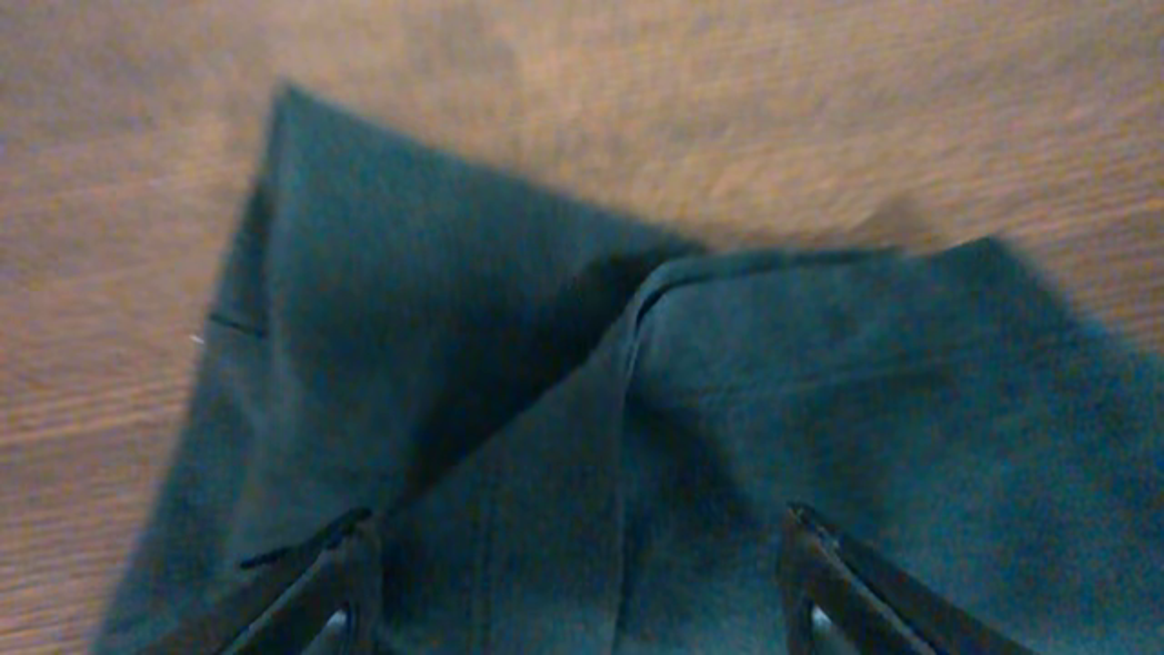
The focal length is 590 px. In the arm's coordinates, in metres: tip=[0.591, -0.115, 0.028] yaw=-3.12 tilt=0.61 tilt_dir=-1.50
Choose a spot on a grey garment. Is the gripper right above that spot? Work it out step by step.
Grey garment: pixel (499, 370)
Where the gripper would land: (583, 515)
Offset right in the picture ≈ -0.018 m
Offset up in the picture ≈ 0.029 m
Picture right, in the arm's axes = (cos(yaw), sin(yaw)) = (cos(-3.12), sin(-3.12)) = (-1.000, -0.022)
Picture up, in the arm's axes = (-sin(yaw), cos(yaw)) = (0.022, -1.000)
Move = offset right × picture right + offset up × picture up = -0.018 × (-1.000, -0.022) + 0.029 × (0.022, -1.000) = (0.019, -0.029) m
New position = tip + move = (0.591, -0.115) + (0.019, -0.029) = (0.610, -0.144) m
Length of the move = √(0.019² + (-0.029)²) = 0.035 m
Lined up (within 0.02 m)? 0.035 ≥ 0.02, so no
